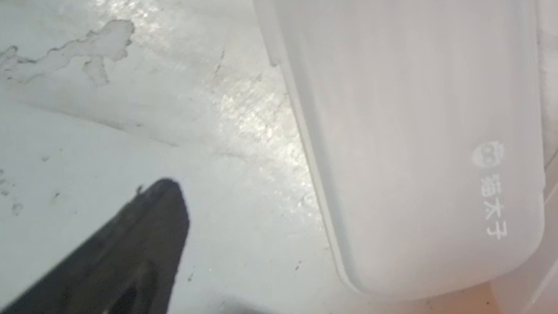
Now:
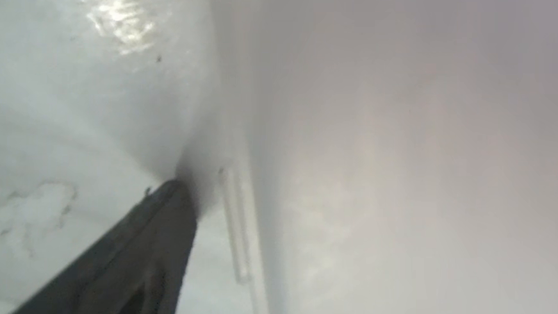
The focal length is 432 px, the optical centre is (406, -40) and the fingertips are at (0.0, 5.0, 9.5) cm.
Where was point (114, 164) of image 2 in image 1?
[160, 2]
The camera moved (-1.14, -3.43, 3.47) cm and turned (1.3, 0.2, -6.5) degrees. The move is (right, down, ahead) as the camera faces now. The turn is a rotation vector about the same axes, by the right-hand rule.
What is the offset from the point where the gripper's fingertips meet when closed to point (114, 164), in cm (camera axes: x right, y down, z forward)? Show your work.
In image 1: (160, 2)
Lens distortion: small
Without the rotation = (160, 2) rotated by (-1.3, -0.2, 6.5) degrees = (154, -16)
Disparity in y = -16 − 164 = -180 px
Pixels from centre = -16 − (-40) = 24 px
Depth = (focal length × move down − pixels from centre × move ahead) ÷ disparity = (432 × (-3.43) − 24 × 3.47) ÷ (-180) = (-1481.76 − 83.28) ÷ (-180) = -1565.04 ÷ (-180) = 8.7 cm
Right of the camera ≈ -5.9 cm
Down from the camera ≈ 3.8 cm
Offset = (right, down, depth) − fingertips = (-5.9, 3.8, 8.7) − (0.0, 5.0, 9.5) = (-5.9, -1.2, -0.8) cm
Would the fingertips close on that exact spot? no
